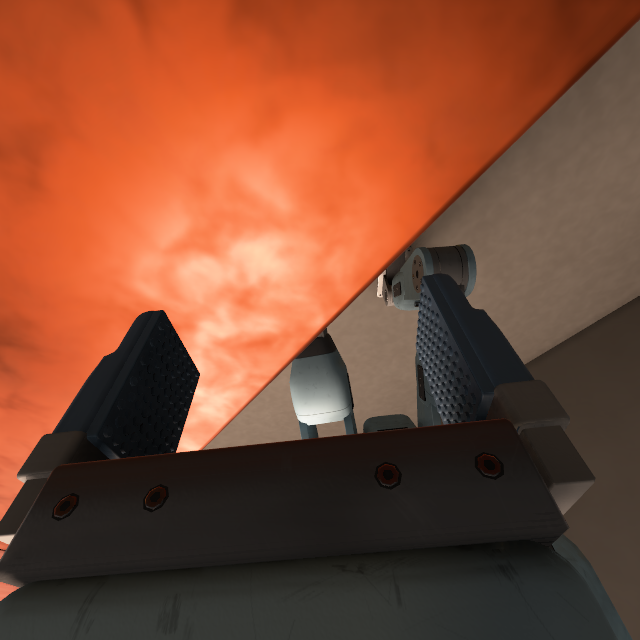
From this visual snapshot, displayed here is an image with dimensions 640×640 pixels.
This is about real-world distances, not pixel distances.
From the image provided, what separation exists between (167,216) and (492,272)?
136.3 centimetres

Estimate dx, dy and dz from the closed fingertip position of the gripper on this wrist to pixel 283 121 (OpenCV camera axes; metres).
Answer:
(-0.018, -0.148, 0.105)

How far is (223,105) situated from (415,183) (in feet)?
0.512

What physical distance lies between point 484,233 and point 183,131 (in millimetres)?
1240

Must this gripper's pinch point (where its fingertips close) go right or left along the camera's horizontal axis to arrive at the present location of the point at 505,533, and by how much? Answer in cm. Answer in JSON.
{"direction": "right", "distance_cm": 3.7}

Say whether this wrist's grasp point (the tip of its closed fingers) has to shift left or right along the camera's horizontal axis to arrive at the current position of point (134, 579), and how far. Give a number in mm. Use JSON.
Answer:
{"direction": "left", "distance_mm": 22}

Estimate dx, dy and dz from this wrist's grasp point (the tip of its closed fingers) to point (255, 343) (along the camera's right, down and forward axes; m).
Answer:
(-0.066, 0.023, 0.247)

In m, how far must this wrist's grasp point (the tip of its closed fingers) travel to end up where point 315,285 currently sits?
0.202

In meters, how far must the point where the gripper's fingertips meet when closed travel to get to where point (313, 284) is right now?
0.201

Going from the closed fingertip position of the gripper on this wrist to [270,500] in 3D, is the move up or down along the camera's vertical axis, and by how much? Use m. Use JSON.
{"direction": "down", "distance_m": 0.028}

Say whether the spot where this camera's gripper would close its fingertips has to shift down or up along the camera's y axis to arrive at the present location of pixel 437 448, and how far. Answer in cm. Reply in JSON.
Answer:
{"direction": "down", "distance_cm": 2.0}

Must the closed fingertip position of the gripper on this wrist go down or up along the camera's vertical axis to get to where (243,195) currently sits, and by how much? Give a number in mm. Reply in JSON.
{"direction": "up", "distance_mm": 107}

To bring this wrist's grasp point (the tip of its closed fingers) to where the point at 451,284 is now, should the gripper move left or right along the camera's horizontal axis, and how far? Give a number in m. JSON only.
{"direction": "right", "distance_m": 0.052}

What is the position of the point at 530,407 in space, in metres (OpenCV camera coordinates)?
(0.045, 0.019, 0.070)

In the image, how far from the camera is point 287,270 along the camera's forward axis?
0.317 meters

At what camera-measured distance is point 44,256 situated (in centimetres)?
29.7

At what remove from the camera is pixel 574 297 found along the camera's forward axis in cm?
144.7

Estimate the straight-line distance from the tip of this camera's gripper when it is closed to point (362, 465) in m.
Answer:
0.076

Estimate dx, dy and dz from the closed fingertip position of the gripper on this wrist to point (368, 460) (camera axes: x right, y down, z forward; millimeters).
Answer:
(18, 22, -70)

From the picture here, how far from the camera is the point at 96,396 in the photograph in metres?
0.091
